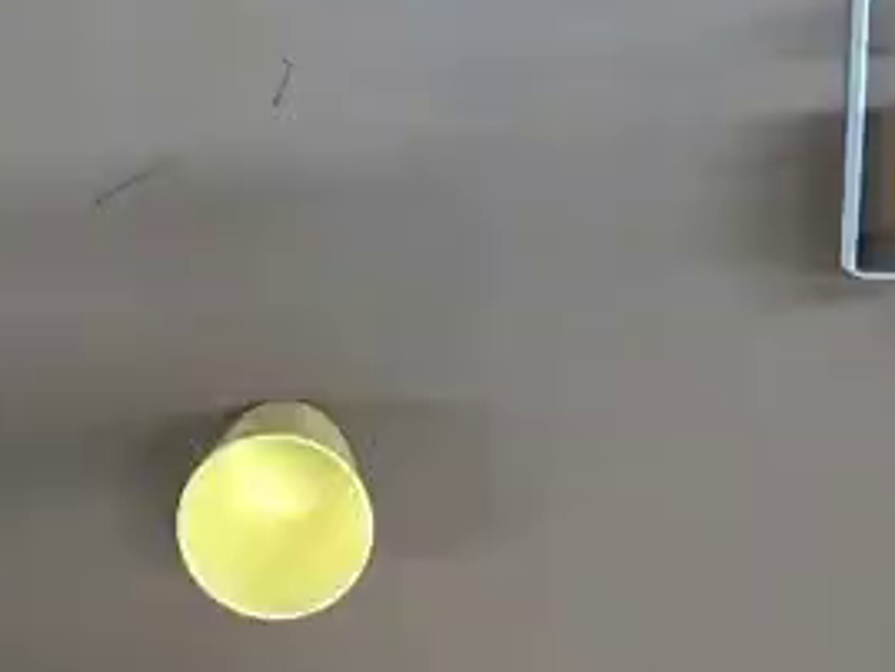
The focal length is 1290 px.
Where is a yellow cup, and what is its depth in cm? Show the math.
Pixel: (277, 513)
Endpoints: (276, 404), (276, 620)
Size in pixels = 620 - 404 = 216 px
Actual size ≈ 9.0 cm
Distance from the camera = focal length × actual size / size in pixels = 1290 × 9.0 / 216 = 53.8 cm
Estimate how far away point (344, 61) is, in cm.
55.3
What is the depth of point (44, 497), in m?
0.59
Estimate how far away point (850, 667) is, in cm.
60.0
